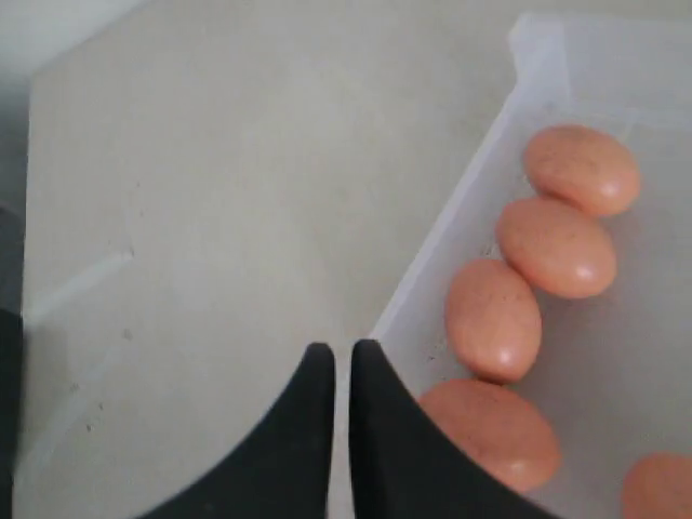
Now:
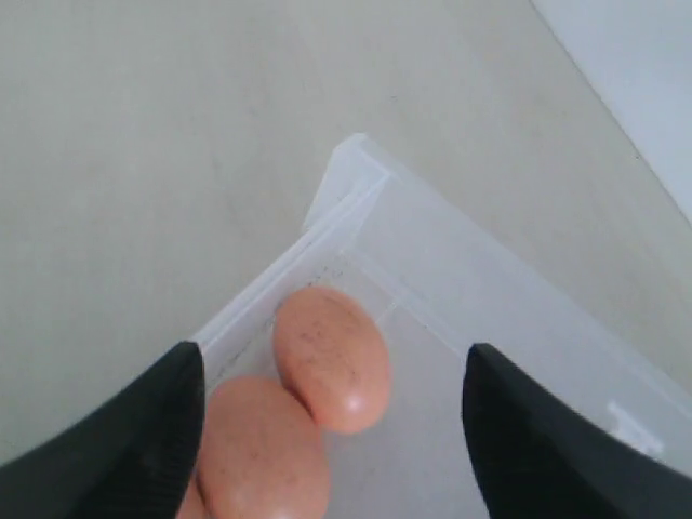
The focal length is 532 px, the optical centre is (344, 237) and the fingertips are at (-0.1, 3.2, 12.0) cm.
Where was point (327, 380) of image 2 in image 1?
[574, 178]
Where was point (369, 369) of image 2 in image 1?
[605, 158]
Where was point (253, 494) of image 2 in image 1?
[547, 253]
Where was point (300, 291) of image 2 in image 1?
[532, 137]
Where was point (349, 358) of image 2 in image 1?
[583, 156]
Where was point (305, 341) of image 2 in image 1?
[545, 162]
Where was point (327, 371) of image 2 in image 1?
[570, 172]
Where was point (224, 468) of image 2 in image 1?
[521, 247]
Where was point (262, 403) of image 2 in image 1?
[532, 208]
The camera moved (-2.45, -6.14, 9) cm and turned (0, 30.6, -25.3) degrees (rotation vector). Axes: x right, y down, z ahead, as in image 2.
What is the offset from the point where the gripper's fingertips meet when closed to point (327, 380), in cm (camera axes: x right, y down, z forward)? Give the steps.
In image 1: (574, 178)
Lens distortion: small
Corrected for the turn = (574, 178) rotated by (0, -30.6, 25.3) degrees = (288, 219)
Shift in y = 219 - 380 = -161 px
Pixels from centre = 219 - 237 = -18 px
Depth = (focal length · move down - pixels from centre · move ahead) / shift = (532 · (-6.14) - (-18) · 9) / (-161) = (-3266.48 - (-162)) / (-161) = -3104.48 / (-161) = 19.3 cm
Right of the camera = (x - centre x) · depth / focal length = (327 - 344) · 19.3 / 532 = -0.6 cm
Down from the camera = (y - centre y) · depth / focal length = (380 - 237) · 19.3 / 532 = 5.2 cm
Offset = (right, down, depth) - fingertips = (-0.6, 5.2, 19.3) - (-0.1, 3.2, 12.0) = (-0.5, 2.0, 7.3) cm
If I closed now, would that point be between the fingertips? no
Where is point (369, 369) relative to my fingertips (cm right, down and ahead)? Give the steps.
In image 1: (605, 158)
Lens distortion: small
Corrected for the turn = (605, 158) rotated by (0, -30.6, 25.3) degrees = (318, 214)
Shift in y = 214 - 369 = -155 px
Pixels from centre = 214 - 237 = -23 px
Depth = (focal length · move down - pixels from centre · move ahead) / shift = (532 · (-6.14) - (-23) · 9) / (-155) = (-3266.48 - (-207)) / (-155) = -3059.48 / (-155) = 19.7 cm
Right of the camera = (x - centre x) · depth / focal length = (369 - 344) · 19.7 / 532 = 0.9 cm
Down from the camera = (y - centre y) · depth / focal length = (369 - 237) · 19.7 / 532 = 4.9 cm
Offset = (right, down, depth) - fingertips = (0.9, 4.9, 19.7) - (-0.1, 3.2, 12.0) = (1.0, 1.7, 7.7) cm
If I closed now, would that point be between the fingertips? no
